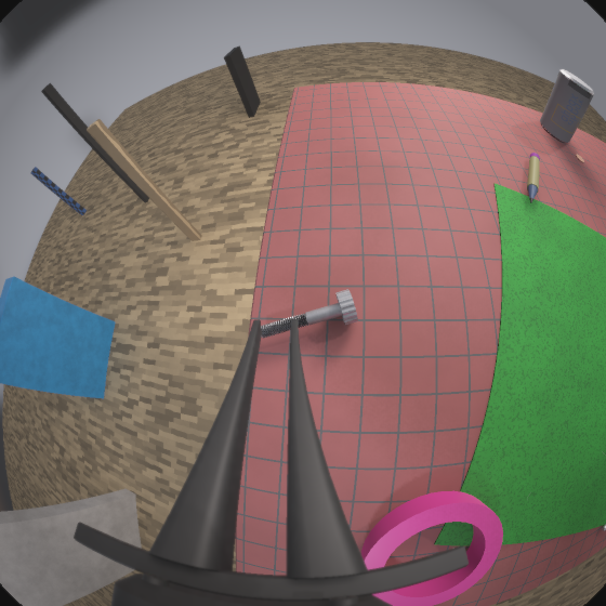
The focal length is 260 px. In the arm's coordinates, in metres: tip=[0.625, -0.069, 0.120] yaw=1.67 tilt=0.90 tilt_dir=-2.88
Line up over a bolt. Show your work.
Bolt: at (316, 315)
Going straight down, the gripper lands at: (306, 351)
Error right in the picture ≈ 0.010 m
Error up in the picture ≈ 0.022 m
Picture right, in the arm's axes = (cos(yaw), sin(yaw)) = (cos(1.67), sin(1.67)) = (-0.099, 0.995)
Picture up, in the arm's axes = (-sin(yaw), cos(yaw)) = (-0.995, -0.099)
Move = error right · picture right + error up · picture up = 0.010 · (-0.099, 0.995) + 0.022 · (-0.995, -0.099) = (-0.023, 0.008) m
Target = tip + move = (0.625, -0.069) + (-0.023, 0.008) = (0.602, -0.061) m
Distance to move = √((-0.023)² + 0.008²) = 0.024 m
Lined up before moving (within 0.02 m)? 0.024 ≥ 0.02, so no
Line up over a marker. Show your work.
Marker: at (534, 175)
Going straight down, the gripper lands at: (306, 351)
Error right in the picture ≈ 0.269 m
Error up in the picture ≈ 0.166 m
Picture right, in the arm's axes = (cos(yaw), sin(yaw)) = (cos(1.67), sin(1.67)) = (-0.099, 0.995)
Picture up, in the arm's axes = (-sin(yaw), cos(yaw)) = (-0.995, -0.099)
Move = error right · picture right + error up · picture up = 0.269 · (-0.099, 0.995) + 0.166 · (-0.995, -0.099) = (-0.192, 0.251) m
Target = tip + move = (0.625, -0.069) + (-0.192, 0.251) = (0.433, 0.182) m
Distance to move = √((-0.192)² + 0.251²) = 0.316 m
Lined up before moving (within 0.02 m)? 0.316 ≥ 0.02, so no
